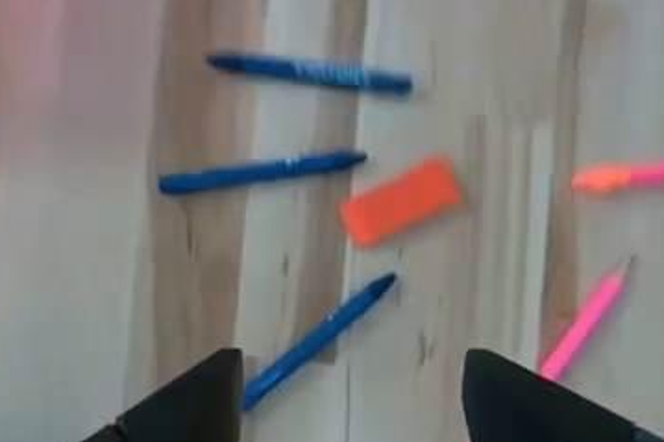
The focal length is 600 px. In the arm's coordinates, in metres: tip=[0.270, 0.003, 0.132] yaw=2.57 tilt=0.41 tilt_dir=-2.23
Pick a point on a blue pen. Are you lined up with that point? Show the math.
Blue pen: pixel (319, 339)
Where the gripper would land: (321, 343)
Error right in the image ≈ -0.001 m
Error up in the image ≈ 0.002 m
Image right, in the arm's axes = (cos(yaw), sin(yaw)) = (cos(2.57), sin(2.57)) = (-0.841, 0.541)
Image up, in the arm's axes = (-sin(yaw), cos(yaw)) = (-0.541, -0.841)
Move = error right * image right + error up * image up = -0.001 * (-0.841, 0.541) + 0.002 * (-0.541, -0.841) = (0.000, -0.002) m
Goal = tip + move = (0.270, 0.003) + (0.000, -0.002) = (0.270, 0.001) m
Length of the move = sqrt(0.000^2 + (-0.002)^2) = 0.002 m
Lined up (within 0.02 m)? 0.002 < 0.02, so yes
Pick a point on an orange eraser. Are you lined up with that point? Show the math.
Orange eraser: pixel (402, 200)
Where the gripper would land: (321, 343)
Error right in the image ≈ 0.036 m
Error up in the image ≈ 0.061 m
Image right, in the arm's axes = (cos(yaw), sin(yaw)) = (cos(2.57), sin(2.57)) = (-0.841, 0.541)
Image up, in the arm's axes = (-sin(yaw), cos(yaw)) = (-0.541, -0.841)
Move = error right * image right + error up * image up = 0.036 * (-0.841, 0.541) + 0.061 * (-0.541, -0.841) = (-0.063, -0.032) m
Goal = tip + move = (0.270, 0.003) + (-0.063, -0.032) = (0.207, -0.029) m
Length of the move = sqrt((-0.063)^2 + (-0.032)^2) = 0.071 m
Lined up (within 0.02 m)? 0.071 >= 0.02, so no
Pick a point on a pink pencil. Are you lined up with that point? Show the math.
Pink pencil: pixel (576, 343)
Where the gripper would land: (321, 343)
Error right in the image ≈ 0.113 m
Error up in the image ≈ -0.001 m
Image right, in the arm's axes = (cos(yaw), sin(yaw)) = (cos(2.57), sin(2.57)) = (-0.841, 0.541)
Image up, in the arm's axes = (-sin(yaw), cos(yaw)) = (-0.541, -0.841)
Move = error right * image right + error up * image up = 0.113 * (-0.841, 0.541) + (-0.001) * (-0.541, -0.841) = (-0.094, 0.062) m
Goal = tip + move = (0.270, 0.003) + (-0.094, 0.062) = (0.176, 0.065) m
Length of the move = sqrt((-0.094)^2 + 0.062^2) = 0.113 m
Lined up (within 0.02 m)? 0.113 >= 0.02, so no
